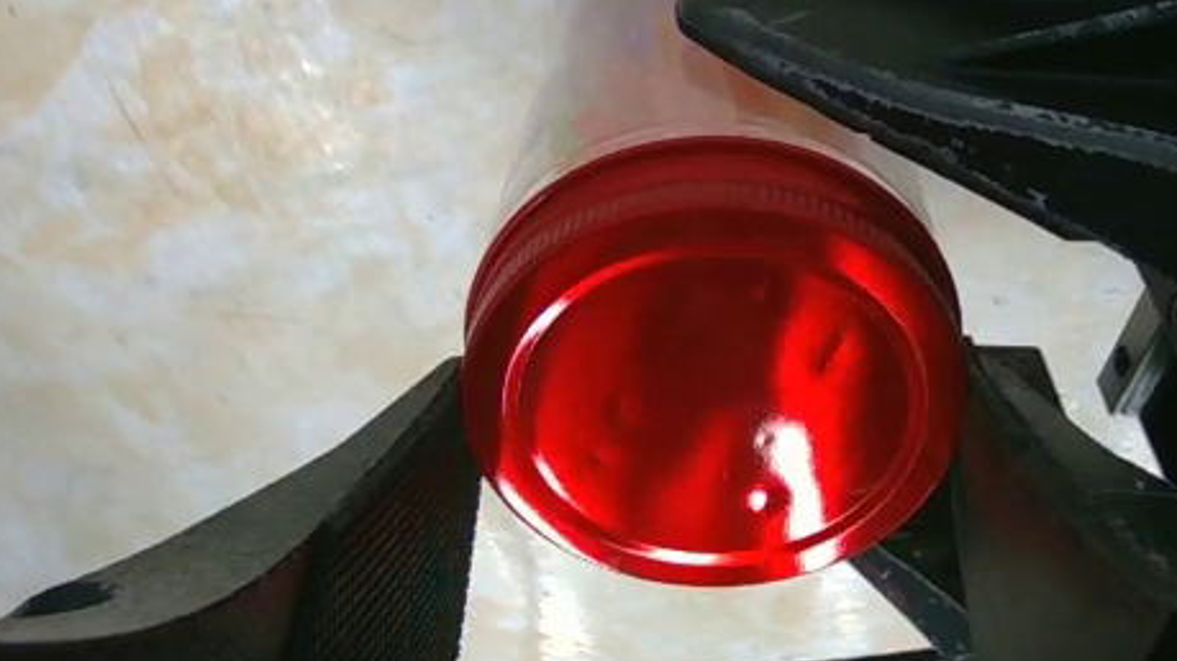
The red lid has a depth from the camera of 131mm.
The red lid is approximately 59mm in width.
